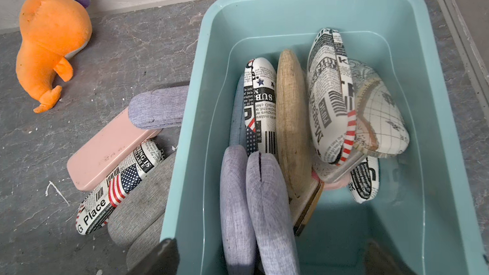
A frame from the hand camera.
From which side should air be blown at the smooth teal plastic tub located at 419,217 to move it away from the photo's middle, right or left? Left
If the two vertical halves of the frame changed places, would the pink case located at 102,153 be found to the right of the centre line? Yes
